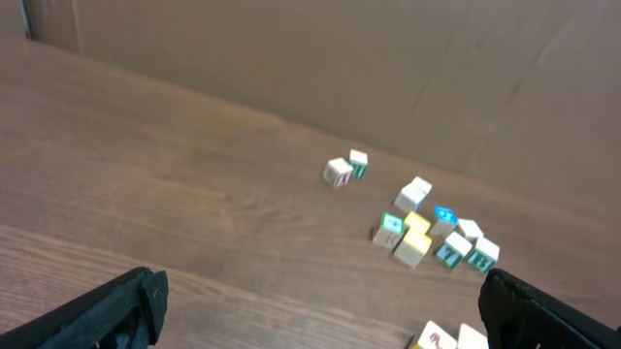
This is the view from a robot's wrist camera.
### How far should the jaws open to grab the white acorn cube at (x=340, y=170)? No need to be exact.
4 cm

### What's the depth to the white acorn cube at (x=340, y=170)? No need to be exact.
47 cm

